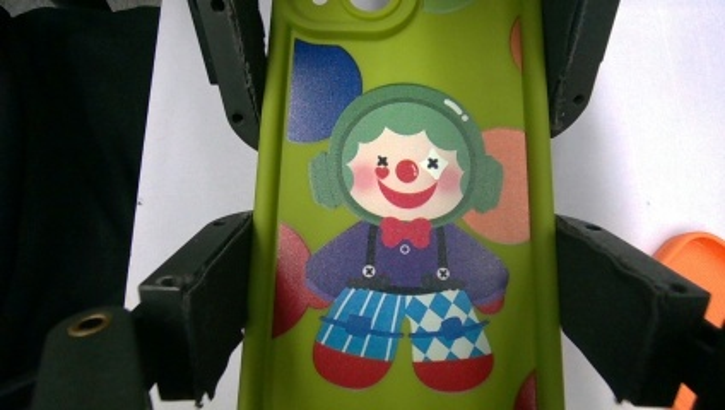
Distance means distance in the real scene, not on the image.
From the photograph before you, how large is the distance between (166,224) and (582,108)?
17.8cm

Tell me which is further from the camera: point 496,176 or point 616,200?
point 616,200

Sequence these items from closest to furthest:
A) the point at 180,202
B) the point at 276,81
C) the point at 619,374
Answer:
the point at 619,374 < the point at 276,81 < the point at 180,202

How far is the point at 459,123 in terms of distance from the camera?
0.084 metres

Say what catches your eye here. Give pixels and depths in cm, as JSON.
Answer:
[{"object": "case", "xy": [402, 212], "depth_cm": 8.1}]

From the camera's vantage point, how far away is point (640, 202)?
191 mm

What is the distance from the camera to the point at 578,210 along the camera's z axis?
189mm

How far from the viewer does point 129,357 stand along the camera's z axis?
1.92 inches

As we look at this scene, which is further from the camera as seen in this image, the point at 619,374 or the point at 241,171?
the point at 241,171

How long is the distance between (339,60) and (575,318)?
0.248ft

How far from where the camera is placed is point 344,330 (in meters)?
0.076

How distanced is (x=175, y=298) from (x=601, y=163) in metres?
0.212

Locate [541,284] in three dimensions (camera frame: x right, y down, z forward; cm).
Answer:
(3.7, 1.7, 7.7)

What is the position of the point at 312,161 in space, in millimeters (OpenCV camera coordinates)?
(-11, -10, 83)

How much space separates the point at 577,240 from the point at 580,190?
13.8 cm

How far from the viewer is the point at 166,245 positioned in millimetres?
178

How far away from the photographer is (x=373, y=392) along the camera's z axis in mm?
75

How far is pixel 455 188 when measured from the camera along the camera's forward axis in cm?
8.2
